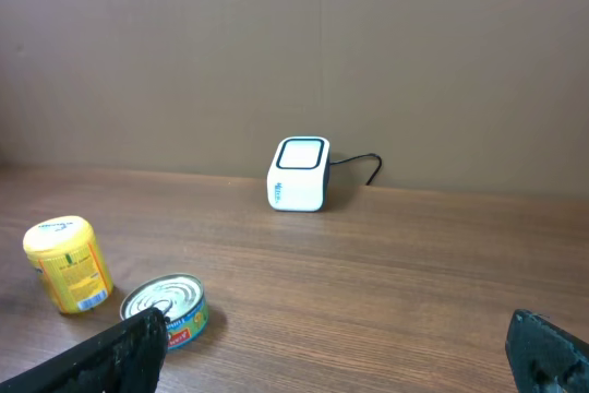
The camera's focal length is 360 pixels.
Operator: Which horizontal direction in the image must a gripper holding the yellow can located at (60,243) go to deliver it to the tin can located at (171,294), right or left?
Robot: right
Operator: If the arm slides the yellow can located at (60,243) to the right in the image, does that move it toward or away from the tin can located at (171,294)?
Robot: toward
